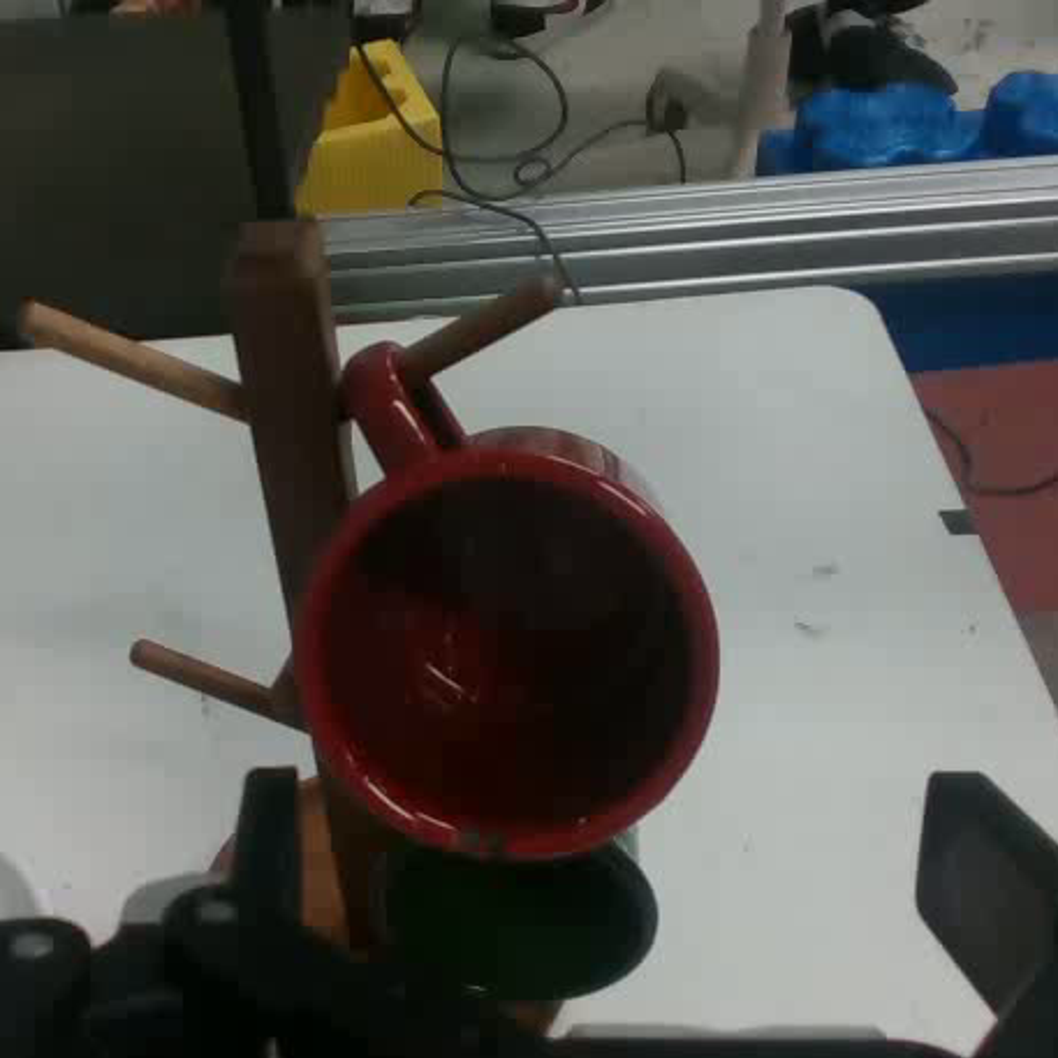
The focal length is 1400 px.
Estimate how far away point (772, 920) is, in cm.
53.5
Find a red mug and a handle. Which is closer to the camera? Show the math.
Red mug: at (510, 630), depth: about 40.1 cm
Handle: at (406, 422), depth: about 33.5 cm
Depths: 33.5 < 40.1
Closer to the camera: handle
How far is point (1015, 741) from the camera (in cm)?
58.1
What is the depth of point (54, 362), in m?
0.870
